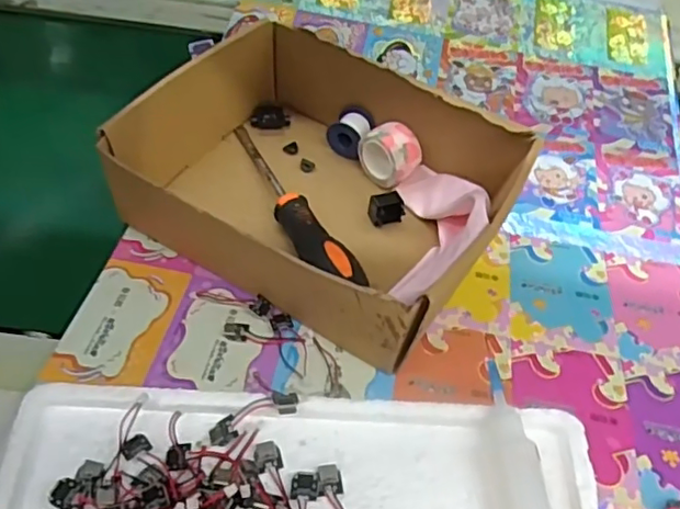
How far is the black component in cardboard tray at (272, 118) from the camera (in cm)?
49.2
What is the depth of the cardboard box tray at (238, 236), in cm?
41.2
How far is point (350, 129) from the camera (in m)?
0.459
